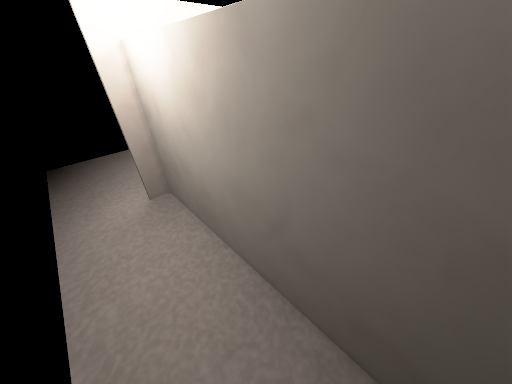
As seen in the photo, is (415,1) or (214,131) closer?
(415,1)

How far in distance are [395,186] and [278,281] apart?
1022mm

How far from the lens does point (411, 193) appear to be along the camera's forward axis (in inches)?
21.78

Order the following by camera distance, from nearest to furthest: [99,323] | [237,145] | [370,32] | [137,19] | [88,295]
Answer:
[370,32]
[237,145]
[99,323]
[88,295]
[137,19]

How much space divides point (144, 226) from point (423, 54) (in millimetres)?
2281

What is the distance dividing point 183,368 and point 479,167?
1.49 m

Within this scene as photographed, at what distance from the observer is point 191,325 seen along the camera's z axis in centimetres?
125.5

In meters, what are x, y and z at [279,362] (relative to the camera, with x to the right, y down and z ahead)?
(0.128, 0.929, 1.089)

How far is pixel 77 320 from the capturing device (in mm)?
1302

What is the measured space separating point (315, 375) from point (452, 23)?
1439 millimetres

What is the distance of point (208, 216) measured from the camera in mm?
1847

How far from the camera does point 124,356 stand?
113.4 centimetres

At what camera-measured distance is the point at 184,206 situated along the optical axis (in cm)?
228.6

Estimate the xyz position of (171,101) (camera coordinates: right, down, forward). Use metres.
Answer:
(-0.607, -0.650, 1.434)

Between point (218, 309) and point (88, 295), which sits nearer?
point (218, 309)

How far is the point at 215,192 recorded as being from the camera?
59.62 inches

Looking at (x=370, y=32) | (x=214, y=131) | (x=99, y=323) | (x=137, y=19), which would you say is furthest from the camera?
(x=137, y=19)

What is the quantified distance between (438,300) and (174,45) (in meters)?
1.62

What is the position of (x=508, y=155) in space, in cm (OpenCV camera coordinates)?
(50.6, -7.3, 40.0)

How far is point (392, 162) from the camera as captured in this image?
0.56 m

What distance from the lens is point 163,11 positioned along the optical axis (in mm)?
1811

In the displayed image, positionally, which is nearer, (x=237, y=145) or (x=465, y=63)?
(x=465, y=63)

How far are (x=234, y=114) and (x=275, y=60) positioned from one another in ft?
1.11
